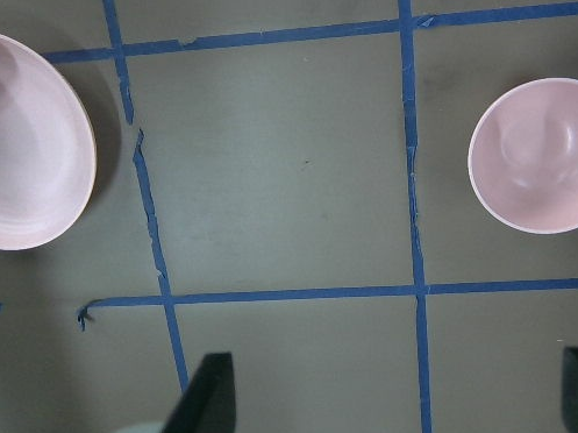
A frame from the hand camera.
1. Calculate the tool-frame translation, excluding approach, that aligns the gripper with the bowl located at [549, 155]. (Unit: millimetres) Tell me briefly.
The gripper should go 147 mm right and 38 mm up.
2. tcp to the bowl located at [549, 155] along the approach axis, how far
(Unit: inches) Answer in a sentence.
For the fingertips to be even with the bowl located at [549, 155], the arm must advance 11.6 in.
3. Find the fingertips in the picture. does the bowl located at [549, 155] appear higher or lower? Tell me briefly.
In the picture, the bowl located at [549, 155] appears higher than the fingertips.
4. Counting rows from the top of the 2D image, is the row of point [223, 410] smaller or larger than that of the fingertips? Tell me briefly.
The row number is larger for point [223, 410].
